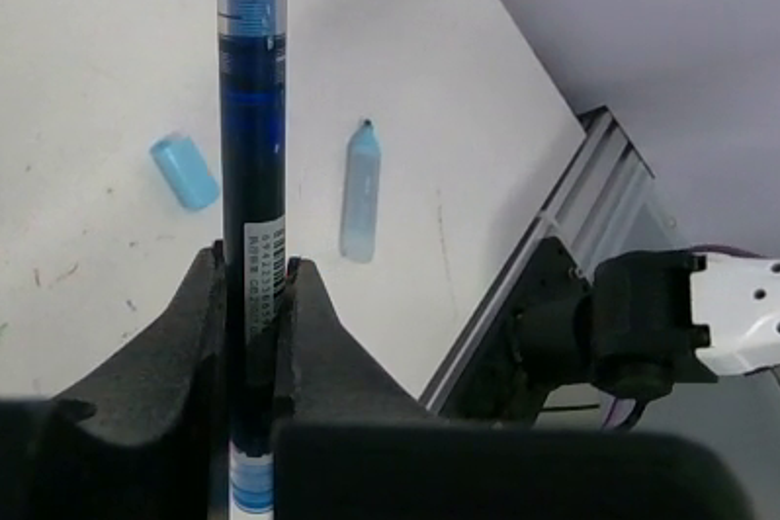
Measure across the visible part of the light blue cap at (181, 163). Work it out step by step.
True size ≈ 4.5 cm
Opposite edges: (166, 138), (207, 204)
Apparent size = √((207 − 166)² + (204 − 138)²) = 78 px
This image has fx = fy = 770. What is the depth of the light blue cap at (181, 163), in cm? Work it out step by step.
Distance from the camera = focal length × true size ÷ apparent size = 770 × 4.5 ÷ 78 = 44.4 cm
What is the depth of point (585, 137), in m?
0.727
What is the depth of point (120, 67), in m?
0.444
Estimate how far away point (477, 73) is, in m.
0.649
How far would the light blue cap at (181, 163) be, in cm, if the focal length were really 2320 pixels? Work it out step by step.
Distance from the camera = focal length × true size ÷ apparent size = 2320 × 4.5 ÷ 78 = 133.8 cm
